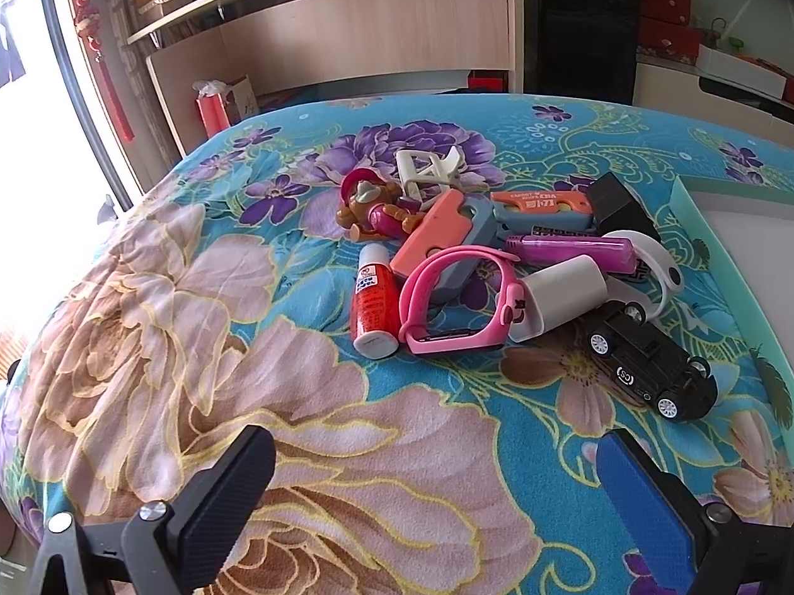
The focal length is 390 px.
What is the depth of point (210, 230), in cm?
28.6
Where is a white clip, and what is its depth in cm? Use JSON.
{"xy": [442, 171], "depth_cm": 28.0}
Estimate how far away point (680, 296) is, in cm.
20.9
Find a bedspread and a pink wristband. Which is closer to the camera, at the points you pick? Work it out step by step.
Bedspread: at (434, 532), depth ≈ 13.7 cm
Pink wristband: at (413, 301), depth ≈ 18.9 cm
Depths: 13.7 < 18.9
Closer to the camera: bedspread
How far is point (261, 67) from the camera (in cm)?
128.9
